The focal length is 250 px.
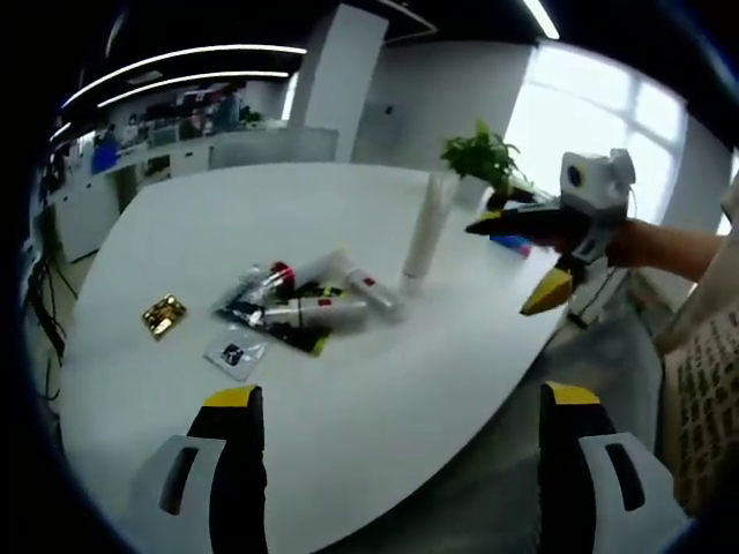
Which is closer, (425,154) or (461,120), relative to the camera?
(461,120)

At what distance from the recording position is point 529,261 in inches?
24.92

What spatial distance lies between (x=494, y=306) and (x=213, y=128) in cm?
413.1

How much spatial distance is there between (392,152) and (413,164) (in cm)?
38.0

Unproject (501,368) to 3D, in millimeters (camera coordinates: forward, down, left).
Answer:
(290, 112, -143)

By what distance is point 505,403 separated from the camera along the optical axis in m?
0.251

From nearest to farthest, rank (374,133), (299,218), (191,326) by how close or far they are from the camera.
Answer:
(191,326), (299,218), (374,133)

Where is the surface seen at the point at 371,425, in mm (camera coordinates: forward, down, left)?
(200, 131, 21)

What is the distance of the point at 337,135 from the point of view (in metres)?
1.697

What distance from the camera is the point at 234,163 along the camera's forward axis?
91.5 cm

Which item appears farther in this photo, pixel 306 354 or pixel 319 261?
pixel 319 261

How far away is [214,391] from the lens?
17.3cm

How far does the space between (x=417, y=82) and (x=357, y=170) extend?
230.3 centimetres

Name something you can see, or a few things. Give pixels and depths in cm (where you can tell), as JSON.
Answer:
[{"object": "green plant", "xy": [485, 156], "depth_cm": 86.7}, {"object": "tall white tube", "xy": [424, 231], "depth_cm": 31.6}, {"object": "flat black-and-green pack", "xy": [304, 339], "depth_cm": 25.7}, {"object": "white table", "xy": [348, 439], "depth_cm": 18.3}, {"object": "gold sachet", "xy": [164, 314]}, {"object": "white sachet", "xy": [234, 351], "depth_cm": 21.7}]

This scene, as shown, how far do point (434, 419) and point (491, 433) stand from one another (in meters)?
0.070

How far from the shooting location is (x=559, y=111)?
56.31 inches

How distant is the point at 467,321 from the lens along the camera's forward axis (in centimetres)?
35.4

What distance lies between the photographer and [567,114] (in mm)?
1390
